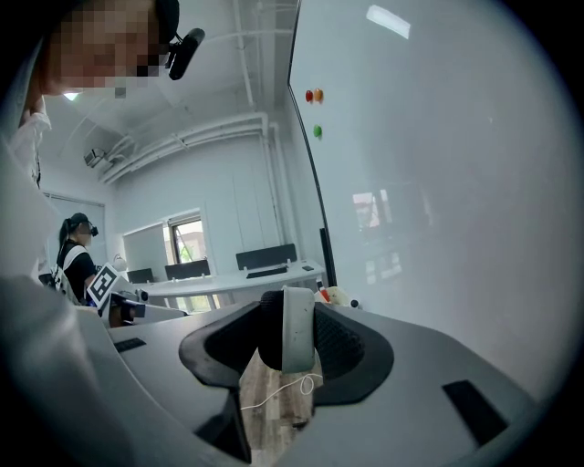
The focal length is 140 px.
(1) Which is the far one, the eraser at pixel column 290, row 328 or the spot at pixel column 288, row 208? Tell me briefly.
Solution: Looks like the spot at pixel column 288, row 208.
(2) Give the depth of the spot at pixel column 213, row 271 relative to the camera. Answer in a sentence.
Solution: It's 1.80 m away.
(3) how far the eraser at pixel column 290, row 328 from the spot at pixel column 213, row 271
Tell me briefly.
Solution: Roughly 2.08 m.
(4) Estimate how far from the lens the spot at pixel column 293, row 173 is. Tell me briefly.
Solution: Approximately 1.96 m.
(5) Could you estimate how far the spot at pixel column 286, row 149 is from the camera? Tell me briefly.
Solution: Around 1.96 m.
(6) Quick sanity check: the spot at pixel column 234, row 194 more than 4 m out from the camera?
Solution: Nope
